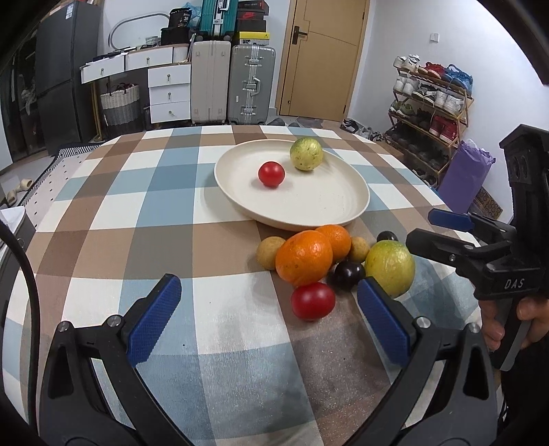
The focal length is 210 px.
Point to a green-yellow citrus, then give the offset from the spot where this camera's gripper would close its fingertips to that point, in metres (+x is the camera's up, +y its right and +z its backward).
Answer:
(389, 268), offset (-0.009, 0.100, -0.021)

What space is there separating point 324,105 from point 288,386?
282.4 cm

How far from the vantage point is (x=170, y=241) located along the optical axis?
8.66 inches

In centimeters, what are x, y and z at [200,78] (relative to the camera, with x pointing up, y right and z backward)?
(116.4, -57.9, -144.6)

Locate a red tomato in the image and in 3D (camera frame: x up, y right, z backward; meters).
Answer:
(271, 174), at (0.059, 0.004, -0.295)

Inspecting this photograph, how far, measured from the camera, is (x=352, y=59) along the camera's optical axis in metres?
1.961

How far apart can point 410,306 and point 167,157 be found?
1.457ft

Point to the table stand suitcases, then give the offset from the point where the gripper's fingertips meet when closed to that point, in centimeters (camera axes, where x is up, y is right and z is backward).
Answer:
[252, 84], offset (116.1, -14.2, -142.3)

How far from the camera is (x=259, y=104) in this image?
1.699 metres

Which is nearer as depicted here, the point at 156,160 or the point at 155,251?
the point at 155,251

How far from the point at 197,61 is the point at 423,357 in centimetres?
195.9

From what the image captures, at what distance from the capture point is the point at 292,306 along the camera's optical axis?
6.69 inches

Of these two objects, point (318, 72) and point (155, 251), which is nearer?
point (155, 251)

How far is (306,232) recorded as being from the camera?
7.09 inches

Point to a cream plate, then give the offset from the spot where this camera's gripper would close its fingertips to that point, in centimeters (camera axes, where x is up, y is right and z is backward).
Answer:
(343, 202), offset (5.4, 11.0, -16.9)

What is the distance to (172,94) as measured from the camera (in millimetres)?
1494

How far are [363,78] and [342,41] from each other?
590 millimetres

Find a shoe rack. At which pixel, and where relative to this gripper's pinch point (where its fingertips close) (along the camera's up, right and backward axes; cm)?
[432,102], offset (95.4, 133.0, -100.7)

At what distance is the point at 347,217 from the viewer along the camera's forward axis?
0.268m

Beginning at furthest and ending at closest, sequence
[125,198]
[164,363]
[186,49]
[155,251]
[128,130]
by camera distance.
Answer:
[128,130] → [186,49] → [125,198] → [155,251] → [164,363]

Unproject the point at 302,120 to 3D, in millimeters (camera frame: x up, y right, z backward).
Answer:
(1111, 388, -2279)

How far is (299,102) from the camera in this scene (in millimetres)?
2307

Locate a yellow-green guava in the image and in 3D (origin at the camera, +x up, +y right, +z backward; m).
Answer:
[306, 153], at (0.101, 0.061, -0.331)
